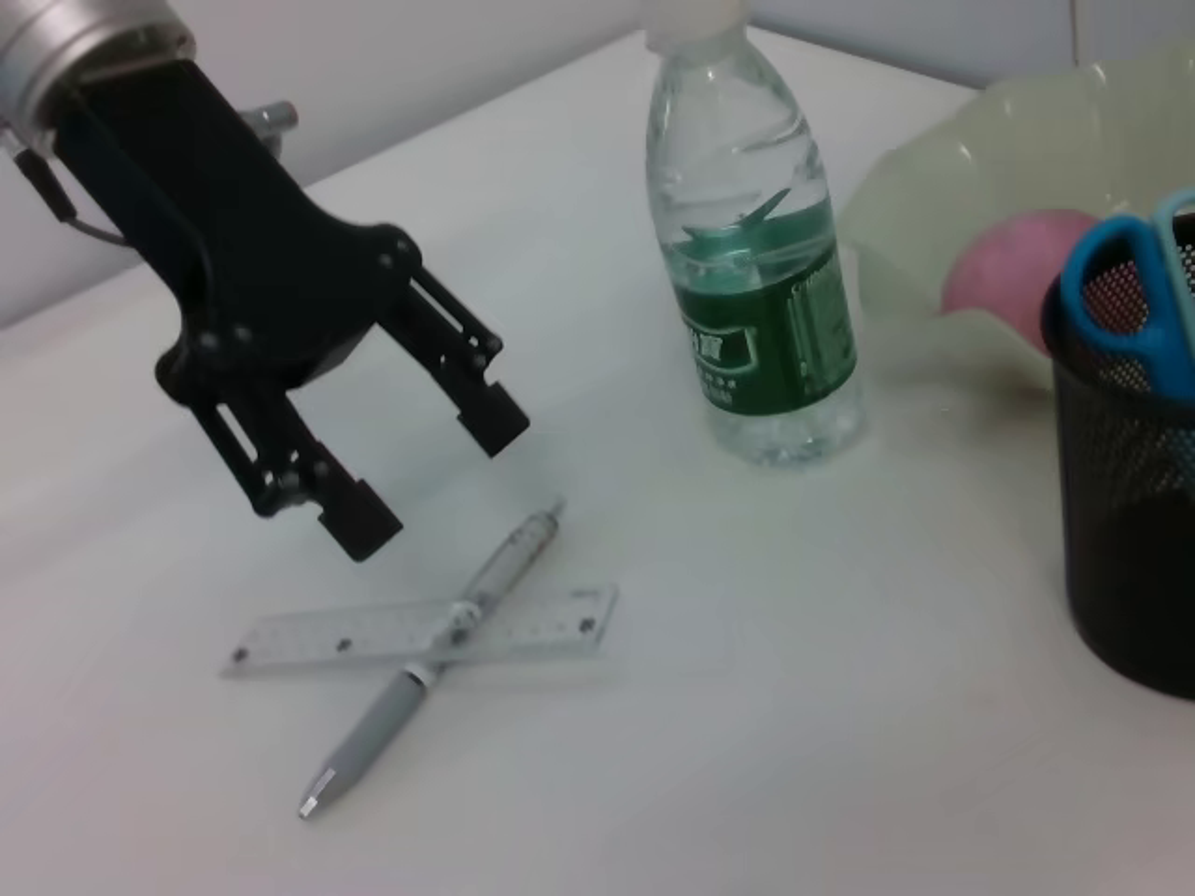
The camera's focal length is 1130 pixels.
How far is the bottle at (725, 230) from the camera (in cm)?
37.7
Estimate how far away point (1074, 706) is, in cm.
31.8
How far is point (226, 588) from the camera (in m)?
0.47
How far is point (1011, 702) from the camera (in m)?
0.32
